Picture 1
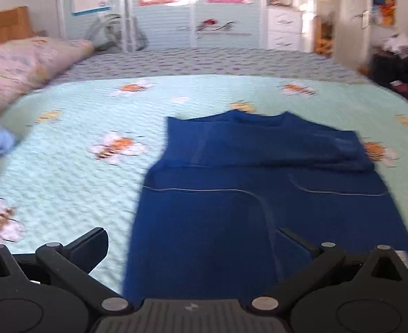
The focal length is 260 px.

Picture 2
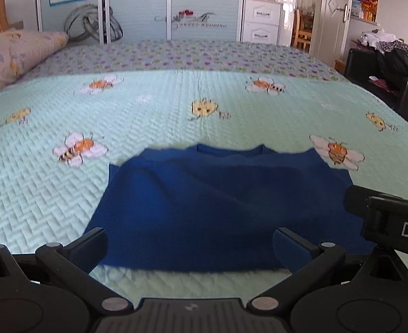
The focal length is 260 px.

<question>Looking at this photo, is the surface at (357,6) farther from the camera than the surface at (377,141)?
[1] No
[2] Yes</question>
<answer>[2] Yes</answer>
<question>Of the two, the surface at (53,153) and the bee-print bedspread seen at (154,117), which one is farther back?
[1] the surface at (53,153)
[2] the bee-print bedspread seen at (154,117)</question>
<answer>[2] the bee-print bedspread seen at (154,117)</answer>
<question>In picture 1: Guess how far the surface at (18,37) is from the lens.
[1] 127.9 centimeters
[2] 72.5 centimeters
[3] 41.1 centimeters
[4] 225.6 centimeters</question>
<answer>[1] 127.9 centimeters</answer>
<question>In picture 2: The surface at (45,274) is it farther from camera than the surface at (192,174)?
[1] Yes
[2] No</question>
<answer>[2] No</answer>
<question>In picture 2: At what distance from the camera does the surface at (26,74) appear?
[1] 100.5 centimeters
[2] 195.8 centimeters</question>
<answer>[1] 100.5 centimeters</answer>
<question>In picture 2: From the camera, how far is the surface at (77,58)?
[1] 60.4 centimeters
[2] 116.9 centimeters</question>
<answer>[2] 116.9 centimeters</answer>
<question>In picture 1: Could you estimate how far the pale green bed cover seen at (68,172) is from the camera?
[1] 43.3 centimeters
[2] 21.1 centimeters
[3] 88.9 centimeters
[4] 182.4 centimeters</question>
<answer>[1] 43.3 centimeters</answer>
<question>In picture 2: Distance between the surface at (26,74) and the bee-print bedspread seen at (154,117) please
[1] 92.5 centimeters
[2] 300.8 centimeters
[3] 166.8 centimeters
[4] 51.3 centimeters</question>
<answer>[1] 92.5 centimeters</answer>
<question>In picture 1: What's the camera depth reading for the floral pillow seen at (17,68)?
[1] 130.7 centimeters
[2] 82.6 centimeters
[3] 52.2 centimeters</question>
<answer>[2] 82.6 centimeters</answer>
